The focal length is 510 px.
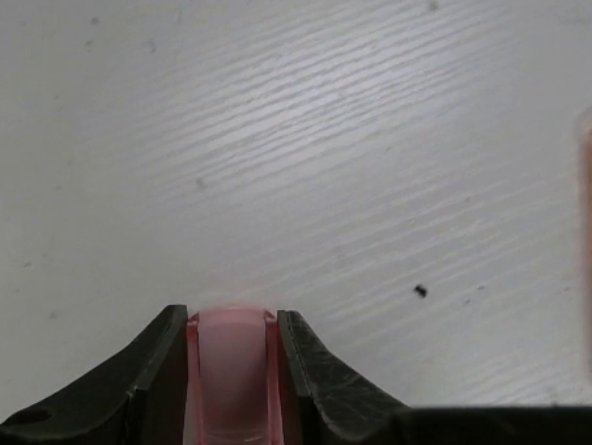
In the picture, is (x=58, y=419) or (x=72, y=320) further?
(x=72, y=320)

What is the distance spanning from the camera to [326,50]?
0.154 meters

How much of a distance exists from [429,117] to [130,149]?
88 mm

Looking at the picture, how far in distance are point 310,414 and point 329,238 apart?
3.19 inches

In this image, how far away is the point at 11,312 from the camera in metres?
0.145

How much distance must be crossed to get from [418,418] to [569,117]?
5.83 inches

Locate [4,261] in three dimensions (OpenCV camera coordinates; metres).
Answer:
(-0.087, 0.011, 0.146)

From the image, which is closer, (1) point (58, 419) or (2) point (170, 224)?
(1) point (58, 419)

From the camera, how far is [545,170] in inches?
6.11

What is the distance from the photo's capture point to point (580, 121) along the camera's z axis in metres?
0.157

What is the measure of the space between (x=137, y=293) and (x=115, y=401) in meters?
0.073

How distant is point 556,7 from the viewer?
0.519 ft

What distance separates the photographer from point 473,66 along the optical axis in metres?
0.156

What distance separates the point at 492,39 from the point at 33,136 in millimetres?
138

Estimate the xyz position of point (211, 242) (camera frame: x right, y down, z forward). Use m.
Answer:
(-0.025, 0.006, 0.149)

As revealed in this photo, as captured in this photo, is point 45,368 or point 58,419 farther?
point 45,368

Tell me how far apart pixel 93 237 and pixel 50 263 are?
15mm

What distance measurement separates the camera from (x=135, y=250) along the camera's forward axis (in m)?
0.148

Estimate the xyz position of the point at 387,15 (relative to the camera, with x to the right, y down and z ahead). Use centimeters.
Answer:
(2.6, -6.0, 15.6)

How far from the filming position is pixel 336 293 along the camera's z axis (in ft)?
0.492

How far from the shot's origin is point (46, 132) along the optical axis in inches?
5.86
